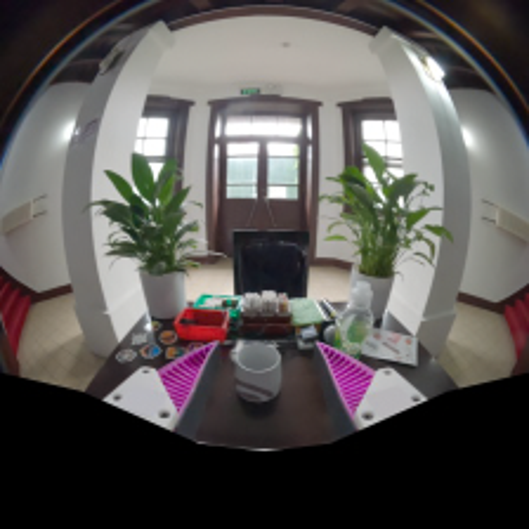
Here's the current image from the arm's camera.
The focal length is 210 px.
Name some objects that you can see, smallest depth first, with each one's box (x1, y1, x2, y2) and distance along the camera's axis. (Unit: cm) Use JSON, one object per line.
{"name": "small white bottle", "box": [335, 281, 373, 357], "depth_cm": 33.5}
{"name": "gray ceramic mug", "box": [231, 342, 281, 401], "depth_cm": 39.3}
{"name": "round sticker", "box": [116, 350, 137, 364], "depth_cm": 40.8}
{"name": "round sticker", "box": [139, 345, 161, 359], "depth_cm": 44.6}
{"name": "green leafy plant", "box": [87, 154, 198, 276], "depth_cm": 45.0}
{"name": "white paper card", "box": [361, 328, 418, 366], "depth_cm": 48.6}
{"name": "round sticker", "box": [158, 331, 177, 345], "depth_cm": 51.9}
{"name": "round sticker", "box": [144, 321, 163, 333], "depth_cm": 55.0}
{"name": "white plant pot", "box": [350, 264, 394, 319], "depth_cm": 56.4}
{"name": "red plastic basket", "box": [175, 307, 229, 342], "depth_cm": 58.1}
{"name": "white plant pot", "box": [139, 272, 187, 319], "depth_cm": 58.5}
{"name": "green plastic basket", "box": [194, 293, 241, 321], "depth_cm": 59.3}
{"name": "black chair", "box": [234, 231, 309, 298], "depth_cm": 106.5}

